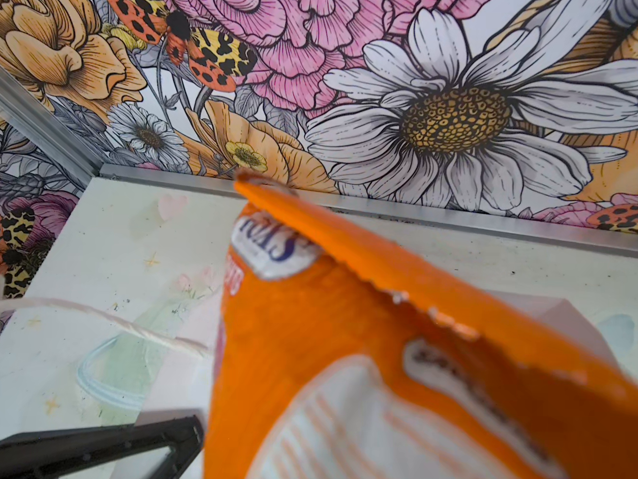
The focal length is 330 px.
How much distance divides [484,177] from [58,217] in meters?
0.715

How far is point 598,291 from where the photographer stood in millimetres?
359

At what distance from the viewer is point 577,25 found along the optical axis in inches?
9.79

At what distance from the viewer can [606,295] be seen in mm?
355

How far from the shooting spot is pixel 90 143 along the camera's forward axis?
0.607 meters

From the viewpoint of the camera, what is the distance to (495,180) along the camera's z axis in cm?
39.2

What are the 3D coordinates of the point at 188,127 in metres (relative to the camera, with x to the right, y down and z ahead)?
(-0.187, -0.146, 0.485)

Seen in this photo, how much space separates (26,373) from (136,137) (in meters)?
0.363

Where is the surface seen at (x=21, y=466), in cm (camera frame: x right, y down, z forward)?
(-10.9, 7.7, 11.2)

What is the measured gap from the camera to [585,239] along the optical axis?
40.0cm

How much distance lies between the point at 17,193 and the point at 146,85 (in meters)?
0.320

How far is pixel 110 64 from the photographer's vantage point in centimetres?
42.6

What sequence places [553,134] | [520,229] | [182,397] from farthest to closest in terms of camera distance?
[520,229] > [553,134] > [182,397]

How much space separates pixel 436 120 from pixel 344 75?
10.3 cm

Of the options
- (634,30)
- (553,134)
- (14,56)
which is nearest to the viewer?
(634,30)

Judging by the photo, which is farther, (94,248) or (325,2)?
(94,248)

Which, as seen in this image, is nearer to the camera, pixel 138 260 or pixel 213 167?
pixel 138 260

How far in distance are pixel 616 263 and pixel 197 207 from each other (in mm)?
562

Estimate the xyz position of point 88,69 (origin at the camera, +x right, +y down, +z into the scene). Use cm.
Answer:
(-29.6, -20.2, 44.5)

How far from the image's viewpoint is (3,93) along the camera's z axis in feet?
1.665

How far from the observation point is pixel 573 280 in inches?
14.50

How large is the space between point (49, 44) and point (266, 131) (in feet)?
0.913
